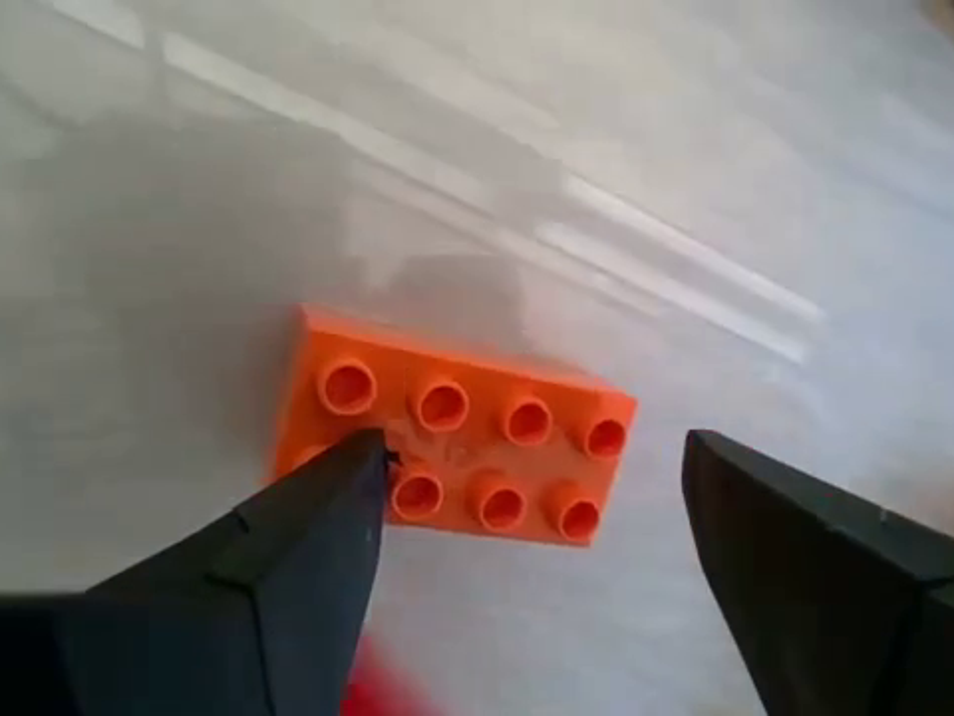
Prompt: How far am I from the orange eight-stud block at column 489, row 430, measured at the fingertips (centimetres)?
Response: Around 0.8 centimetres, I'd say.

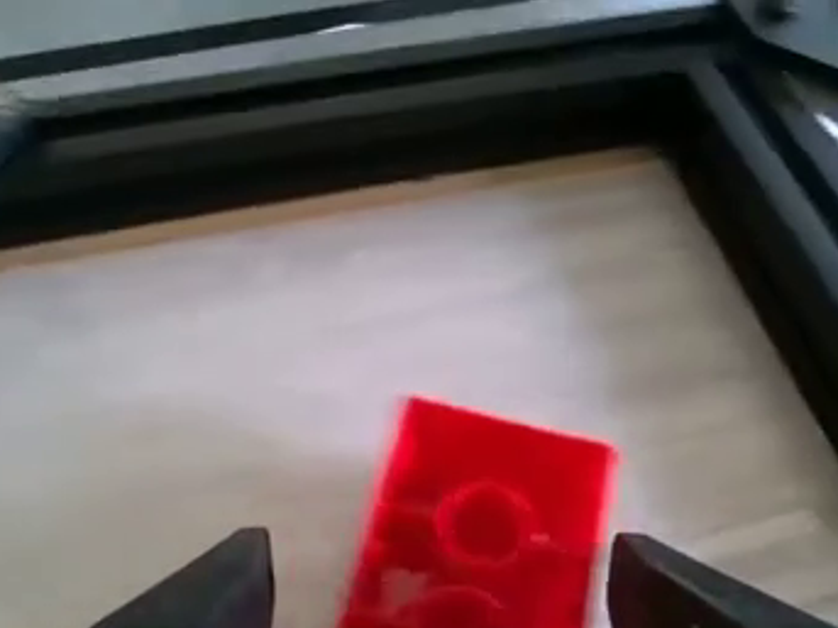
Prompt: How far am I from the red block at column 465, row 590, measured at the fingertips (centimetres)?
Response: Around 0.8 centimetres, I'd say.

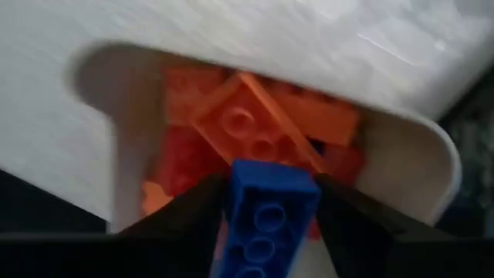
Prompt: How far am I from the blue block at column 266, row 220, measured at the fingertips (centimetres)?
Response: Around 2.3 centimetres, I'd say.

